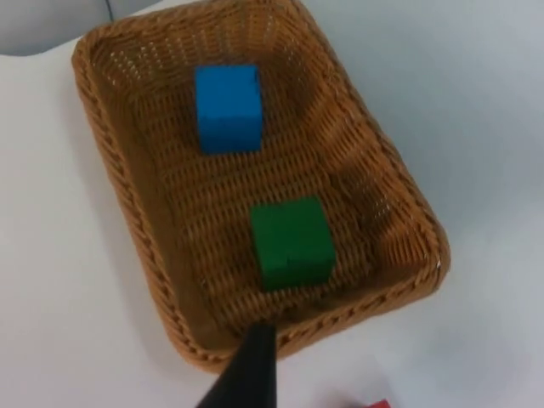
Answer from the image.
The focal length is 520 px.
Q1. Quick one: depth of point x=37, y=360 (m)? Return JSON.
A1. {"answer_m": 0.365}

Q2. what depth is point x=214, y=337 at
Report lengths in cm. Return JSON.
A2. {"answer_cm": 35.3}

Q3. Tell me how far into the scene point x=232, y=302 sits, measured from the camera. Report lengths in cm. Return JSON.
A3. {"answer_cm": 38.0}

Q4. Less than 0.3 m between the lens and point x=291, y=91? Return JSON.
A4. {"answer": false}

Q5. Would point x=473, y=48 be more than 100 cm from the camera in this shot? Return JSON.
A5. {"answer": false}

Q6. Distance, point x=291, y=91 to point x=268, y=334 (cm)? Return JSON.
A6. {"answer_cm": 38.0}

